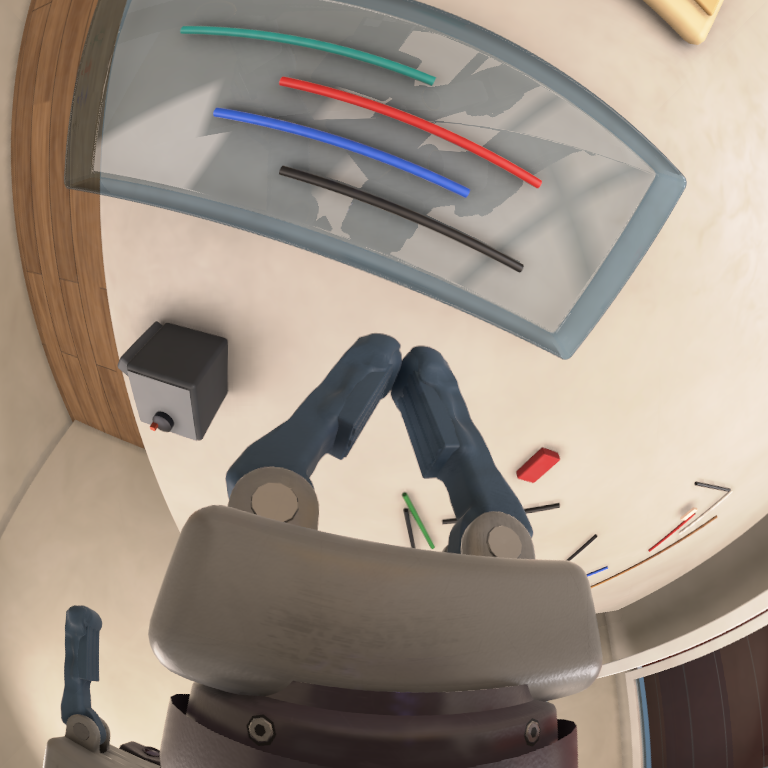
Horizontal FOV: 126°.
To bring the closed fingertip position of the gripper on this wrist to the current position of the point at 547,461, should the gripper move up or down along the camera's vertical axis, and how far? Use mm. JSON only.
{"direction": "down", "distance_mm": 94}

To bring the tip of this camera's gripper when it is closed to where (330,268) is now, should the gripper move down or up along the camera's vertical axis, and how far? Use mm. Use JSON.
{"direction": "up", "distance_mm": 79}

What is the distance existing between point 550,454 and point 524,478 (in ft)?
0.149

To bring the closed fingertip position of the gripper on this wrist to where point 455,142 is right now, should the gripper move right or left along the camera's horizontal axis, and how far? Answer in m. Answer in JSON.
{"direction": "right", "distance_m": 0.040}

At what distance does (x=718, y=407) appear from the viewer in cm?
30.6

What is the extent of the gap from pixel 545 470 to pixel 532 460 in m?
0.024

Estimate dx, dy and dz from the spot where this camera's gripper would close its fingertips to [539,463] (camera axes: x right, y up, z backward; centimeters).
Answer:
(17.0, -9.6, -23.6)

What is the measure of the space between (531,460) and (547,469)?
2.5 cm

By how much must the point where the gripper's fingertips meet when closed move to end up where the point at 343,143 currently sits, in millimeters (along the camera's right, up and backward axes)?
(-30, 142, -58)

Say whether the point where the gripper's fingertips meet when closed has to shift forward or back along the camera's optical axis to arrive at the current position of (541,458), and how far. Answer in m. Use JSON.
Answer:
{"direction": "forward", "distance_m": 0.231}

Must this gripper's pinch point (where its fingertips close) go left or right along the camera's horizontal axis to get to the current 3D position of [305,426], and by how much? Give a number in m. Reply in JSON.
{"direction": "left", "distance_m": 0.023}

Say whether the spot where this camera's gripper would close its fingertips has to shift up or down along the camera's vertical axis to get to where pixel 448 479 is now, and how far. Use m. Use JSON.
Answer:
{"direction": "down", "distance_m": 0.034}

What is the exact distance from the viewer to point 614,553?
0.574 m

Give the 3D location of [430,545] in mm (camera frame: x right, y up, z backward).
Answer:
(74, -255, -510)

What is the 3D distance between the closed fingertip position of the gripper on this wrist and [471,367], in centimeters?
18.9

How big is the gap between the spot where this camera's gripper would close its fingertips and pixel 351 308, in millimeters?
158

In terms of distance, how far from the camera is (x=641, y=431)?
1.107ft

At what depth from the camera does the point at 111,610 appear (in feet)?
3.254

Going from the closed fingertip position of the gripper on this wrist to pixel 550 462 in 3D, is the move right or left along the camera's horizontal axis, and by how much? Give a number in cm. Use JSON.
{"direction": "right", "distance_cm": 18.3}

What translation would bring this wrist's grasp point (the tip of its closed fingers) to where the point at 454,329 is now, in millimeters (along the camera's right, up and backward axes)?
(52, 37, -152)
